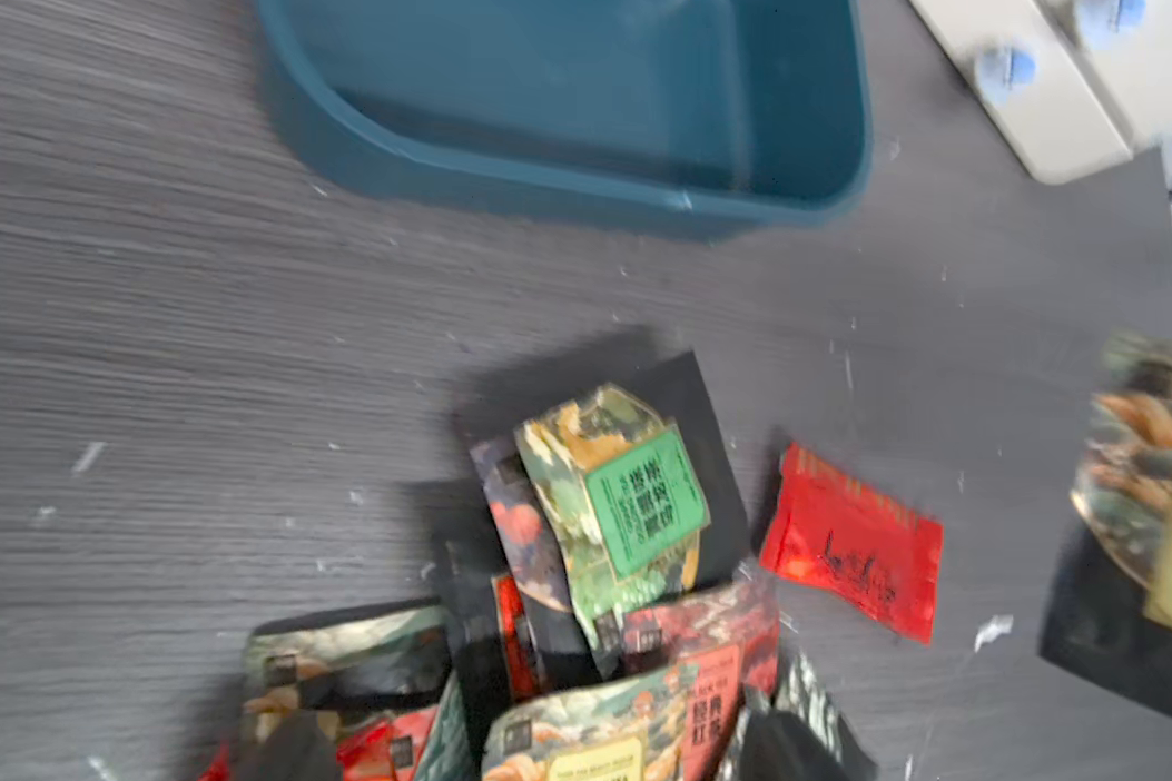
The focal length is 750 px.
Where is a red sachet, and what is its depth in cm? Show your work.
Pixel: (850, 544)
Edge pixels: (836, 593), (882, 496)
Size in the image = sqrt((882 - 836)^2 + (593 - 496)^2) = 107 px
Actual size: about 5.1 cm
Distance from the camera = focal length * actual size / size in the image = 750 * 5.1 / 107 = 35.7 cm
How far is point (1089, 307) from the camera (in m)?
0.499
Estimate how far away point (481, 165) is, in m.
0.220
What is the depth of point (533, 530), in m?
0.247
